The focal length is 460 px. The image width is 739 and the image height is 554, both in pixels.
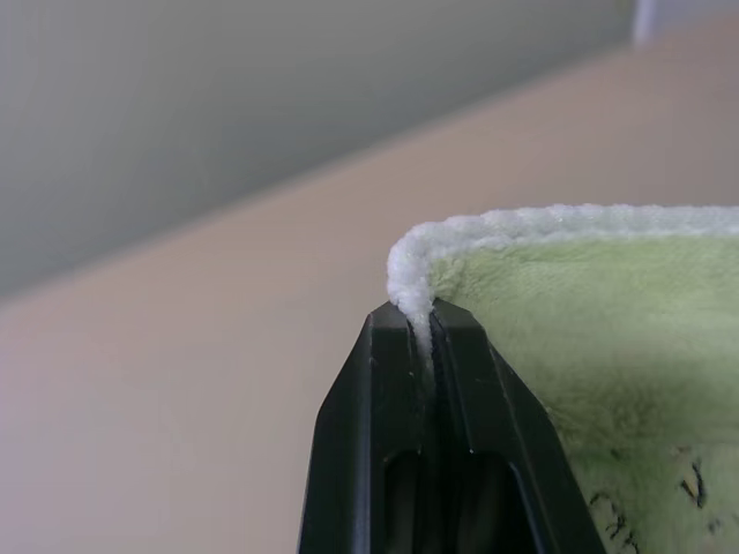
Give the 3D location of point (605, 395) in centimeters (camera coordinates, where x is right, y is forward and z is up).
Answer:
(5.6, 10.8, -2.8)

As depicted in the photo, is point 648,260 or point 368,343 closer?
point 368,343

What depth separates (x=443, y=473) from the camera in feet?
0.218

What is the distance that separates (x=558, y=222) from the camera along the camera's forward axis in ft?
0.329

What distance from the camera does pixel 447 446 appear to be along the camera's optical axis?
0.066m

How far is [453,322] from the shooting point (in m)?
0.081

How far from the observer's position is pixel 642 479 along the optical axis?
10.2 cm

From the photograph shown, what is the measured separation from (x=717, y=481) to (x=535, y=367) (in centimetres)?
4.8

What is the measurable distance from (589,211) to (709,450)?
0.208 feet

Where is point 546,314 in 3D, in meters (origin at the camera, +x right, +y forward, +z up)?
(0.042, 0.107, -0.008)

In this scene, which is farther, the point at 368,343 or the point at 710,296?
the point at 710,296

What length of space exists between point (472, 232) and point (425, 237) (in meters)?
0.011

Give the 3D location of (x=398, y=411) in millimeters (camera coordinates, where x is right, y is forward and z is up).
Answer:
(4, 63, -18)

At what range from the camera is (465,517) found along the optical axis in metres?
0.061

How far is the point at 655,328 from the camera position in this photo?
4.34 inches

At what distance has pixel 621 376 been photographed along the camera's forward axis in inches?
4.28

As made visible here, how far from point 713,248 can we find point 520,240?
46 mm

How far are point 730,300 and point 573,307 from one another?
0.125 feet

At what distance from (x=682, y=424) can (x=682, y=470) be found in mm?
10

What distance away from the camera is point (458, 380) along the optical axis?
0.225ft

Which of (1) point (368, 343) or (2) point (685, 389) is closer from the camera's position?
(1) point (368, 343)
